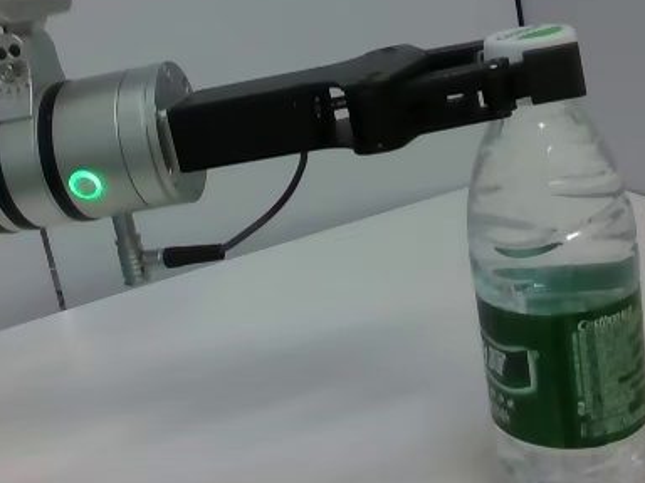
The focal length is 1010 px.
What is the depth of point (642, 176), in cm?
74.2
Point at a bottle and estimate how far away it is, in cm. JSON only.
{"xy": [551, 223], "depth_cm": 37.4}
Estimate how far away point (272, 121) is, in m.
0.389
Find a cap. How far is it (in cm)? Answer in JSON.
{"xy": [511, 44], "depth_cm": 36.8}
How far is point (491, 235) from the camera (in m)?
0.390
